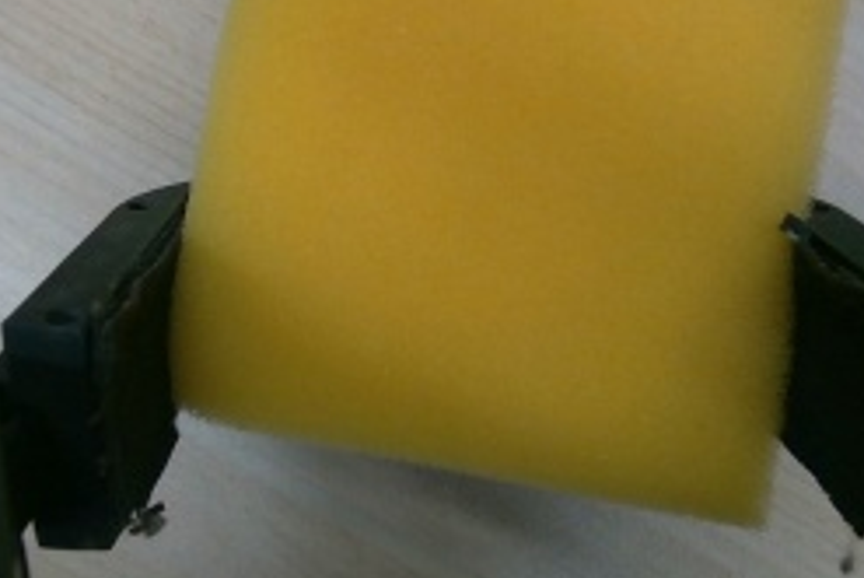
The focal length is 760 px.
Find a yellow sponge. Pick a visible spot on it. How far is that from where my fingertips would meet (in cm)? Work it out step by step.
Where the fingertips would meet: at (457, 226), depth ≈ 11.2 cm
Yellow sponge: at (526, 75), depth ≈ 8.7 cm
Forward = object depth - fingertip depth = 8.7 - 11.2 = -2.5 cm
Right of the fingertips ≈ 0.6 cm
Down from the fingertips ≈ -1.9 cm
Distance = √(forward² + right² + down²) = √((-2.5)² + 0.6² + (-1.9)²) = 3.2 cm
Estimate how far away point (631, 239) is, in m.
0.085
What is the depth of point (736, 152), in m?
0.086
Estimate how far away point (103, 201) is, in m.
0.124
